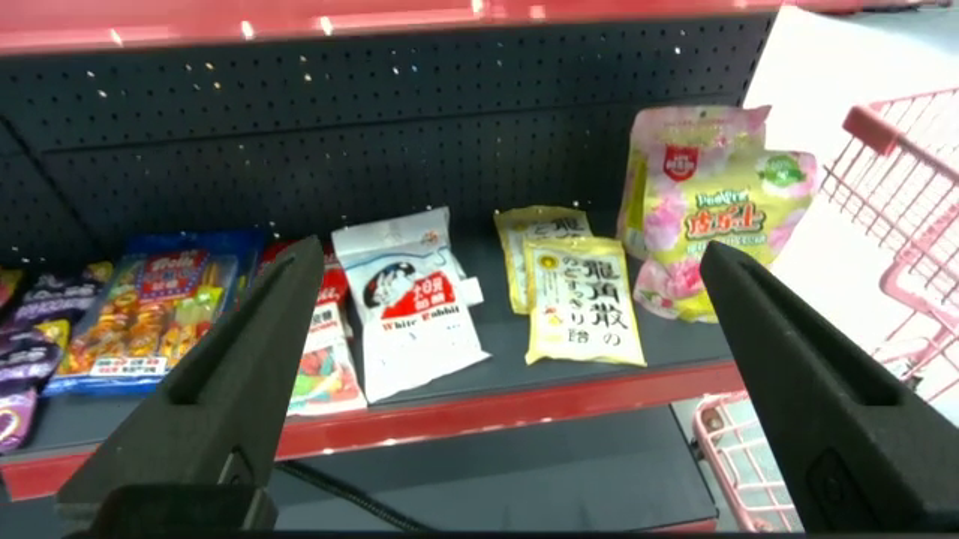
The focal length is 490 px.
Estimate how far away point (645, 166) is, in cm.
55.2
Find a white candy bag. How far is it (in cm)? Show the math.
Location: (405, 270)
Edge pixels: (361, 314), (476, 289)
Span in pixels = √((476 − 361)² + (314 − 289)²) = 118 px
True span ≈ 13.5 cm
Distance from the camera = focal length × true span / span in pixels = 490 × 13.5 / 118 = 56.1 cm
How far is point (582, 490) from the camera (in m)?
0.83
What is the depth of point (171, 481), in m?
0.07
